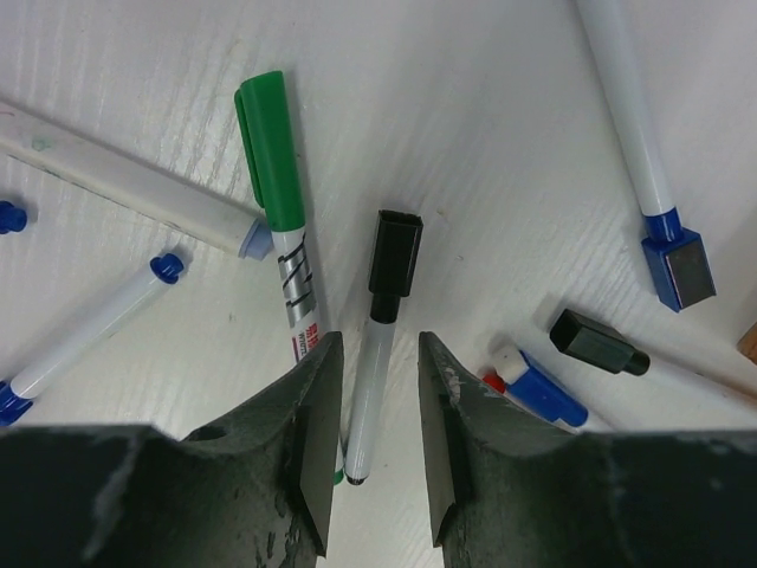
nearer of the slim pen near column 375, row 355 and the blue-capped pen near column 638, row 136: The blue-capped pen.
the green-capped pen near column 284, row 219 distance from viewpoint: 13 centimetres.
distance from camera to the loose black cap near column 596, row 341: 15 centimetres.
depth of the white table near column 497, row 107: 13 centimetres.
